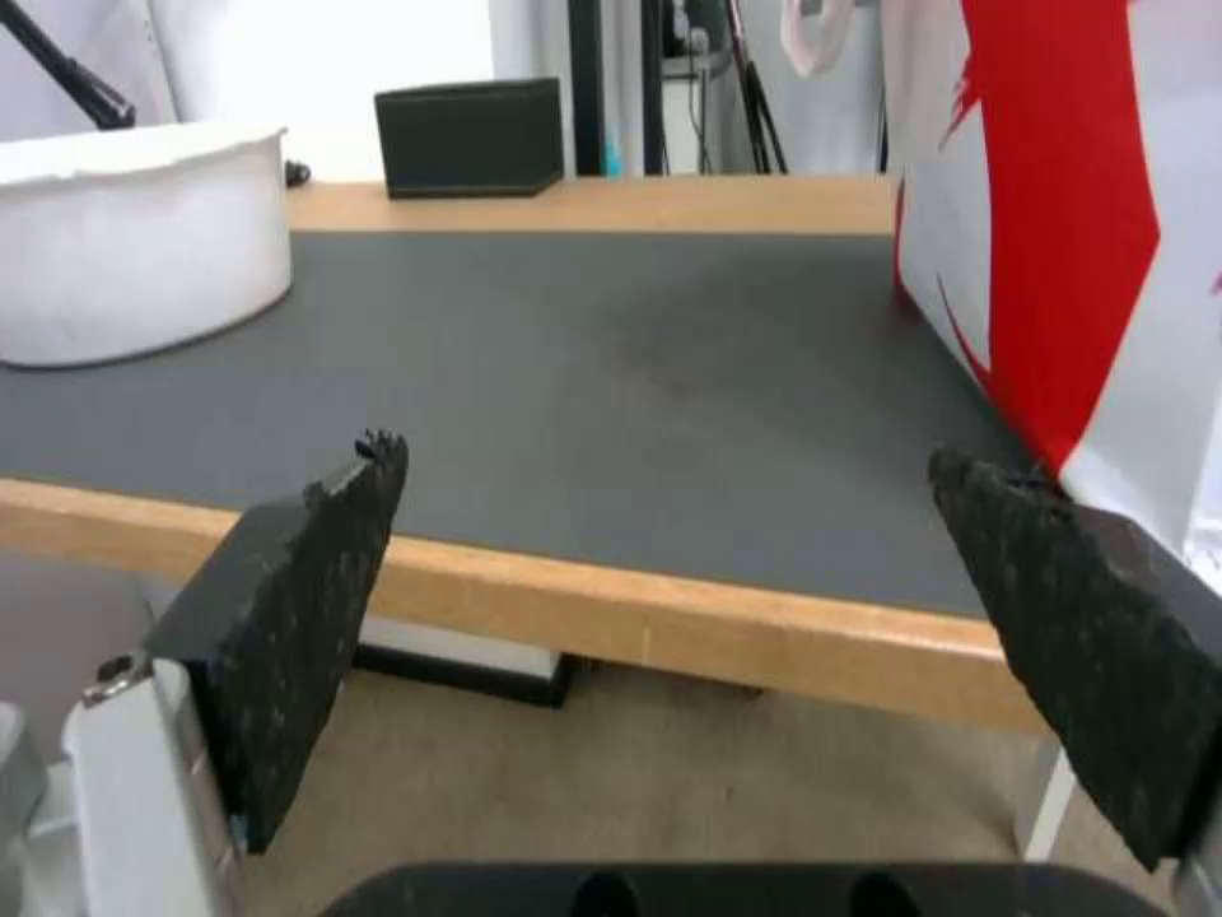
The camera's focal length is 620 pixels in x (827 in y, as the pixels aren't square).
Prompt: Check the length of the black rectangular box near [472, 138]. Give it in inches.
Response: I'd put the black rectangular box near [472, 138] at 8.7 inches.

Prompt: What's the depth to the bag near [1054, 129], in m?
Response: I'd estimate 0.189 metres.

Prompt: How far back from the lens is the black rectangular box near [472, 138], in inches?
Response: Depth: 29.4 inches.

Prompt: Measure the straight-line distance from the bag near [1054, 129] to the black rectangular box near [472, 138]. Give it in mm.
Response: Roughly 669 millimetres.

